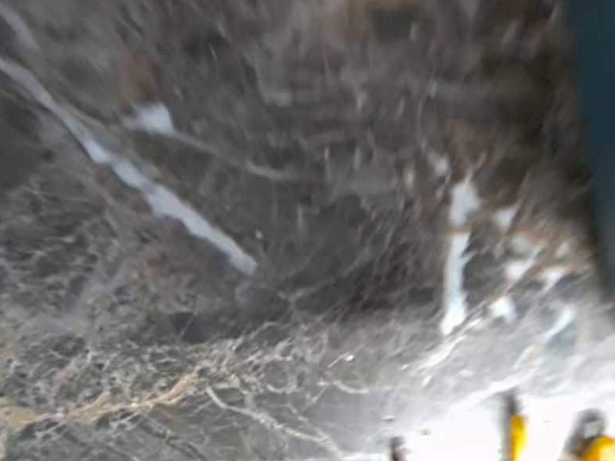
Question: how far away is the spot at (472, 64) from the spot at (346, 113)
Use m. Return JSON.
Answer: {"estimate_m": 0.034}

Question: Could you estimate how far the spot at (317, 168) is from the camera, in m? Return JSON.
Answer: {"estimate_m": 0.142}

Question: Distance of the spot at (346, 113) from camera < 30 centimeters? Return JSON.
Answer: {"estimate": true}

